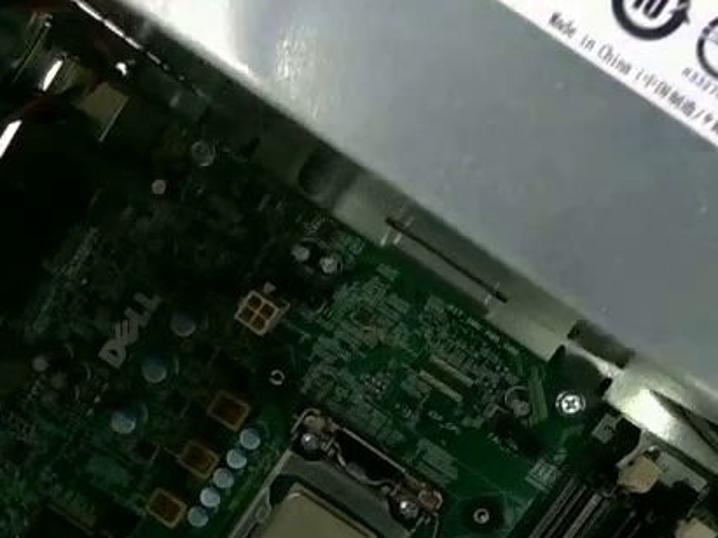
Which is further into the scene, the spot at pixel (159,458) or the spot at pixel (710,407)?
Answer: spot at pixel (159,458)
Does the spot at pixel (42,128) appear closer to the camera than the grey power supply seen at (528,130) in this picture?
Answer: No
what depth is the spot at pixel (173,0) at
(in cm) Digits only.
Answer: 6.8
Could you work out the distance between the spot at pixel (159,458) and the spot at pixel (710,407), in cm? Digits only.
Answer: 18.4
